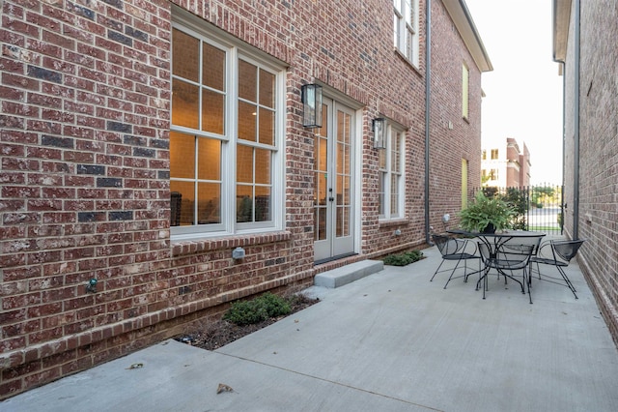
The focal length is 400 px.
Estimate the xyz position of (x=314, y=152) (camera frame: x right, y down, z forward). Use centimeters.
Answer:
(7, -74, 545)

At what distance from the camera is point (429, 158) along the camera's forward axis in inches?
370

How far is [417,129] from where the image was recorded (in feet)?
28.9

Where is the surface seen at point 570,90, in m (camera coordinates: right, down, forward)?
(6.39, -2.82, 9.70)

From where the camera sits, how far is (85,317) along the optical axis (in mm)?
2656

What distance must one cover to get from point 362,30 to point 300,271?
405 centimetres

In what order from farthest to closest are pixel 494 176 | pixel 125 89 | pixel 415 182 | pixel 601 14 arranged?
pixel 494 176 → pixel 415 182 → pixel 601 14 → pixel 125 89

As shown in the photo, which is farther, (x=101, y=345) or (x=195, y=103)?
(x=195, y=103)

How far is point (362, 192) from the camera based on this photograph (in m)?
6.44

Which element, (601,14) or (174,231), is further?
(601,14)

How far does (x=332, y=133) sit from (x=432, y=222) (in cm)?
497

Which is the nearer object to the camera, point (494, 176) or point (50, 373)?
point (50, 373)

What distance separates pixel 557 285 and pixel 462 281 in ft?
4.08

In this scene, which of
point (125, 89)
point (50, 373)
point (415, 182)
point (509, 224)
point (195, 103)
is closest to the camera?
point (50, 373)

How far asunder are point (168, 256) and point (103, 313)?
2.10ft

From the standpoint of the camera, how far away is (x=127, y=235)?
9.62 feet

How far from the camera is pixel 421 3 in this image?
9016 mm

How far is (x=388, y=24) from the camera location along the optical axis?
7418 millimetres

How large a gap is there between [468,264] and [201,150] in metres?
5.44

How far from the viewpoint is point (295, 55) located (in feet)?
15.6

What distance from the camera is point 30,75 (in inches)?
94.0

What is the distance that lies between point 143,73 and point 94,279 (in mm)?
1577

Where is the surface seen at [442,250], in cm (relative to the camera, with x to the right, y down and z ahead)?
(190, 62, 562)
